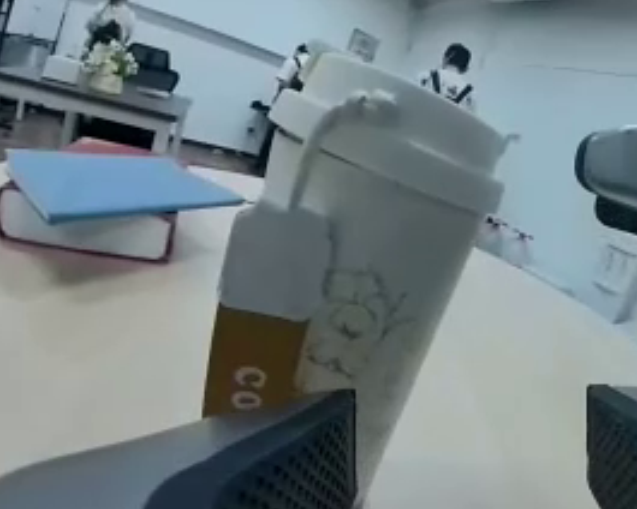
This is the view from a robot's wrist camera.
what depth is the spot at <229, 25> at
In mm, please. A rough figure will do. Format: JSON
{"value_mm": 4375}

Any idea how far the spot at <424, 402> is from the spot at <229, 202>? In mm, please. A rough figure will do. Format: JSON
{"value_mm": 307}

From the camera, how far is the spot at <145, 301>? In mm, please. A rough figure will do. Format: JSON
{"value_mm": 336}

